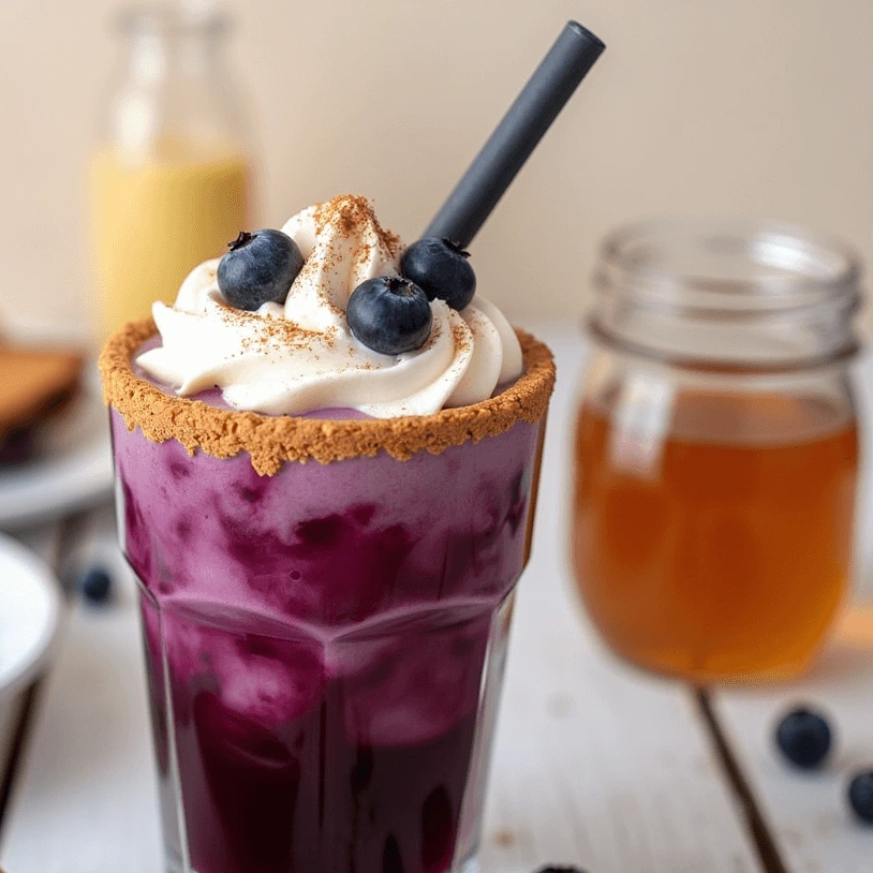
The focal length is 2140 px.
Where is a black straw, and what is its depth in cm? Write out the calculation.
Position in the image: (517, 134)
Endpoints: (445, 237), (588, 31)
Size in pixels = √((588 − 445)² + (237 − 31)²) = 251 px
Actual size ≈ 4.8 cm
Depth = focal length × actual size / size in pixels = 2140 × 4.8 / 251 = 40.9 cm
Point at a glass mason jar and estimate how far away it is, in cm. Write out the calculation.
Position in the image: (718, 446)
Endpoints: (707, 680), (727, 222)
Size in pixels = √((727 − 707)² + (680 − 222)²) = 458 px
Actual size ≈ 11.8 cm
Depth = focal length × actual size / size in pixels = 2140 × 11.8 / 458 = 55.1 cm
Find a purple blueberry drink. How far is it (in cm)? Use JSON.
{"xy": [321, 602], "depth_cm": 39.3}
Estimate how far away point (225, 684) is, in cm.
41.4
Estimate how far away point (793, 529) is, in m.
0.542
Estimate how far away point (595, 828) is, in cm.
48.9
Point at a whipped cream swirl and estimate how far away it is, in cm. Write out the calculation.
Position in the image: (322, 333)
Endpoints: (157, 326), (516, 343)
Size in pixels = √((516 − 157)² + (343 − 326)²) = 359 px
Actual size ≈ 6.6 cm
Depth = focal length × actual size / size in pixels = 2140 × 6.6 / 359 = 39.3 cm
